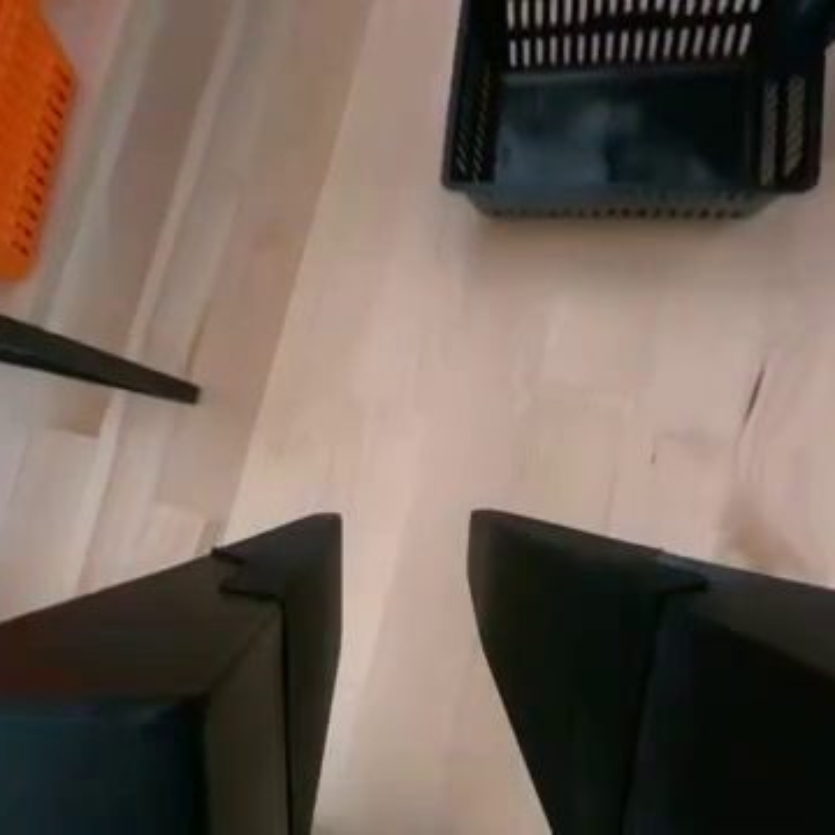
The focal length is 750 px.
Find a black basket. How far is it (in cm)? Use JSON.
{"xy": [639, 103], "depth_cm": 39.4}
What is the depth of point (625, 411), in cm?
38.5
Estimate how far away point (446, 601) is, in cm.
38.8
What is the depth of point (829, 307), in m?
0.369
